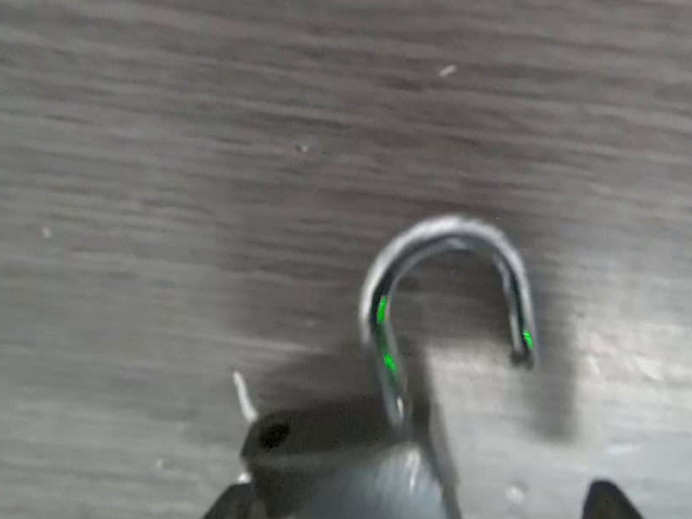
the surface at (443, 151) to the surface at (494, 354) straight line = 3.5 cm
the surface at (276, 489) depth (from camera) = 9.8 cm
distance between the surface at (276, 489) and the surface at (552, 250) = 5.6 cm
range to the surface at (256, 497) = 9.9 cm
